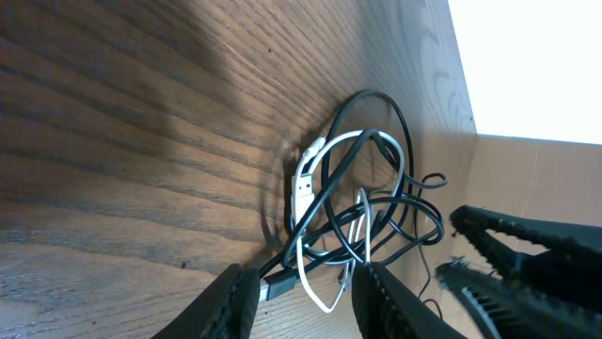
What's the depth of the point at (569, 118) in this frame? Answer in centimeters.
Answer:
75.2 centimeters.
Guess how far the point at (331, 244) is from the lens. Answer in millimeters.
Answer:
That's 252 millimeters.
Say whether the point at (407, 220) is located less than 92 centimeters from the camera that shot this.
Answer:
yes
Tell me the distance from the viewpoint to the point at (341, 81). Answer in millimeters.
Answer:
About 223 millimeters.
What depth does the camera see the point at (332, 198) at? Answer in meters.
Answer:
0.241 meters, roughly.
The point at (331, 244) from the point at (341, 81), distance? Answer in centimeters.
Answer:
About 12.9 centimeters apart.
